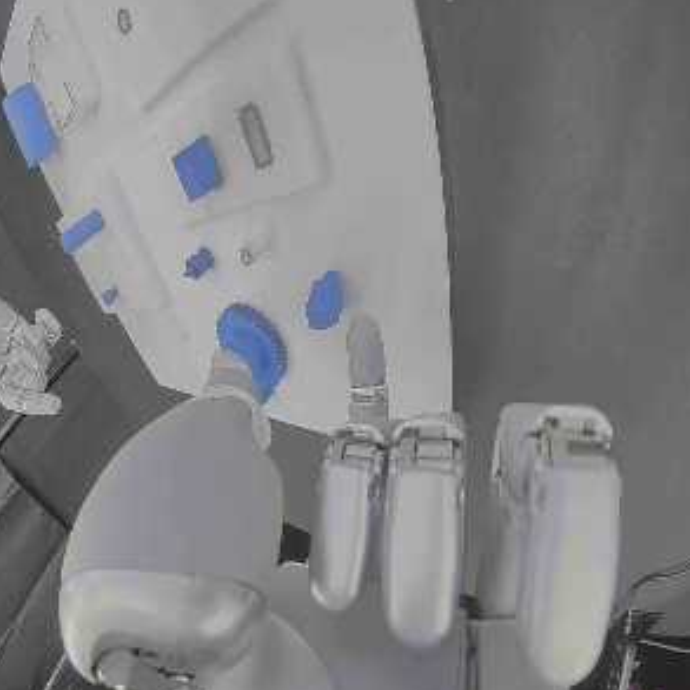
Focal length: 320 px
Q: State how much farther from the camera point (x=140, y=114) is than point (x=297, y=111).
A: 0.033 m.
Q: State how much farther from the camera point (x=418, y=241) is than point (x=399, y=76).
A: 0.036 m.
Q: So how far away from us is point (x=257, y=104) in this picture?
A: 0.127 m.
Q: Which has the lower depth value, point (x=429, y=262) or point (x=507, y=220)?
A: Point (x=507, y=220).
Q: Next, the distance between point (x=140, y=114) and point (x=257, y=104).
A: 0.100 m.
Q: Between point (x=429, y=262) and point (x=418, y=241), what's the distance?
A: 0.010 m.
